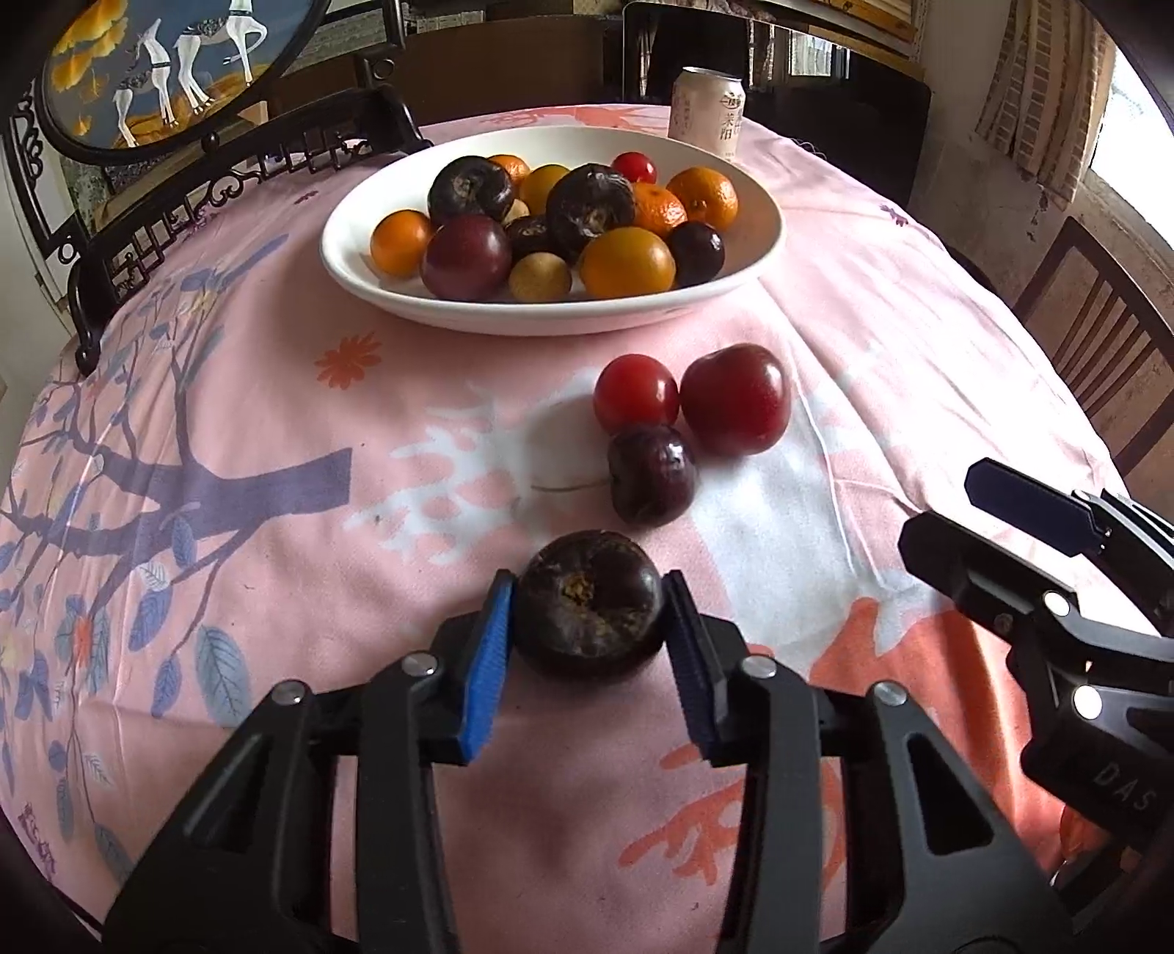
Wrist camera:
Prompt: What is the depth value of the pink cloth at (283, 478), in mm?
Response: The camera is 145 mm from the pink cloth at (283, 478).

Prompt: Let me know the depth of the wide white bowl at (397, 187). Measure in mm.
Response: Its depth is about 239 mm.

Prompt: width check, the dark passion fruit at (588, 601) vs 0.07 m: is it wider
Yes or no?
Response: No.

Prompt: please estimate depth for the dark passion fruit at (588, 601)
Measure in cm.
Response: 10.7 cm from the camera.

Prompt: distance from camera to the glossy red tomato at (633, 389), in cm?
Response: Maybe 14.3 cm.

